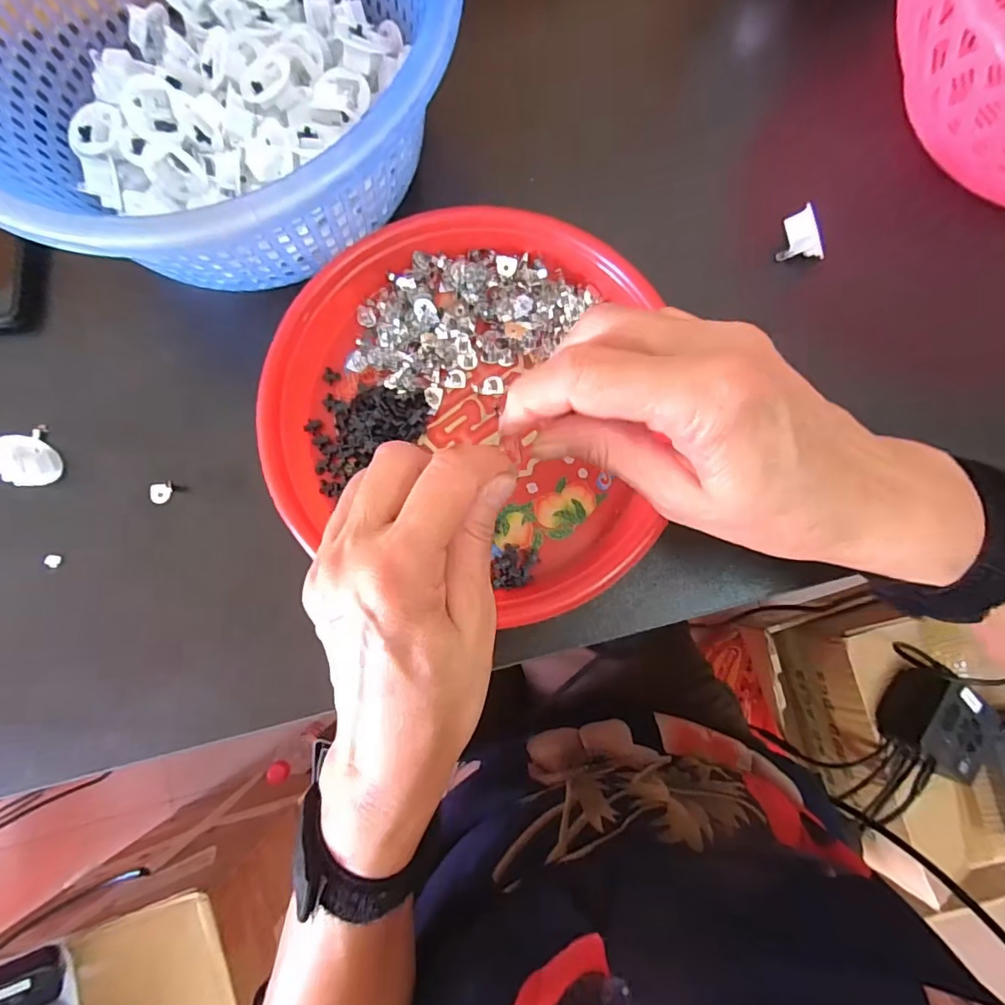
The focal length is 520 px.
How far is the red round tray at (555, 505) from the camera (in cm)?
30.6
